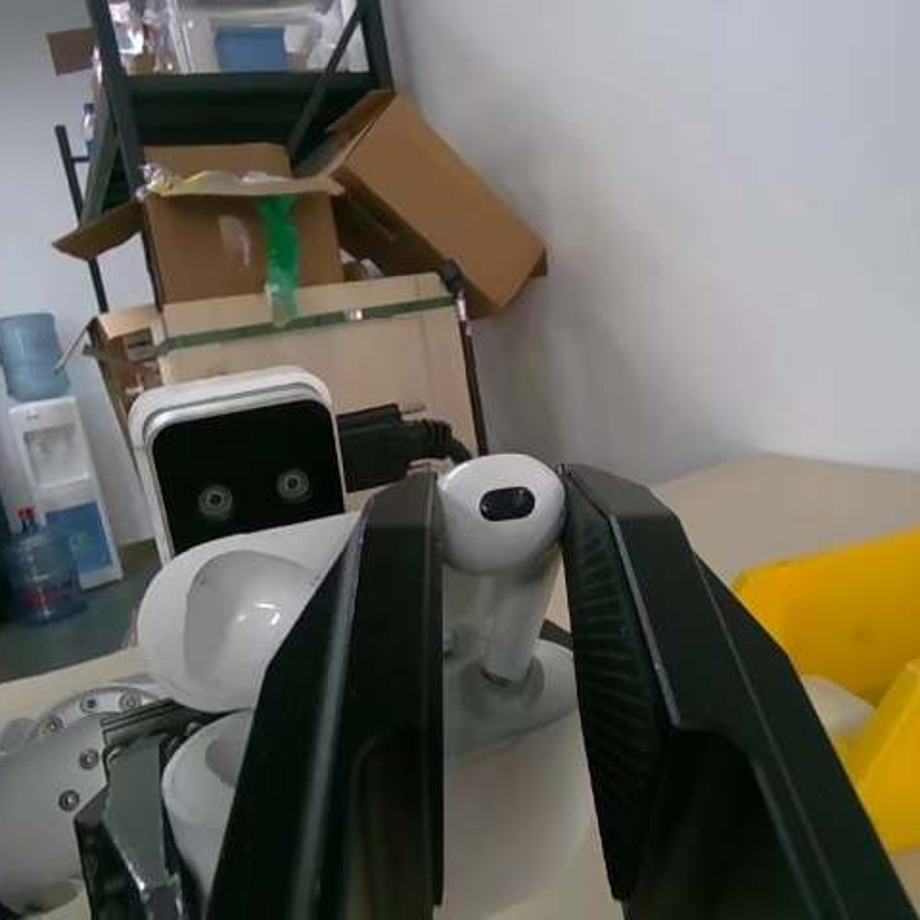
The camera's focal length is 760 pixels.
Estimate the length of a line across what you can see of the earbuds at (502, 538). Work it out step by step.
Actual span: about 3.1 cm
Edge pixels: (502, 455), (502, 685)
Apparent span = 685 - 455 = 230 px
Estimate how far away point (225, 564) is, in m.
0.13
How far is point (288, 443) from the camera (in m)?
0.18
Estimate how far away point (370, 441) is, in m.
0.20
